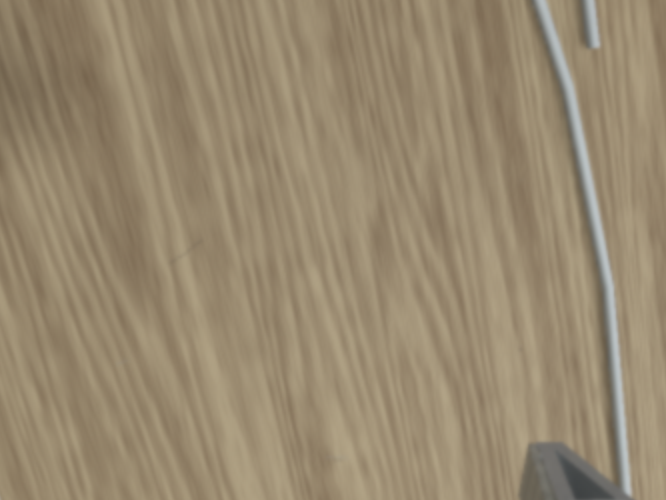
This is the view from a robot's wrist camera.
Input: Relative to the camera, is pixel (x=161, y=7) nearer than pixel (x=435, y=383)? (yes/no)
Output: yes
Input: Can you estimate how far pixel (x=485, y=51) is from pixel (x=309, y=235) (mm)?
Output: 67
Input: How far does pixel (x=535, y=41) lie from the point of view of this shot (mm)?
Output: 200
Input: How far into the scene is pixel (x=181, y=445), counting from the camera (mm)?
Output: 200
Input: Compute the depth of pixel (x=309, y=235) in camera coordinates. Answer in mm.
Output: 195
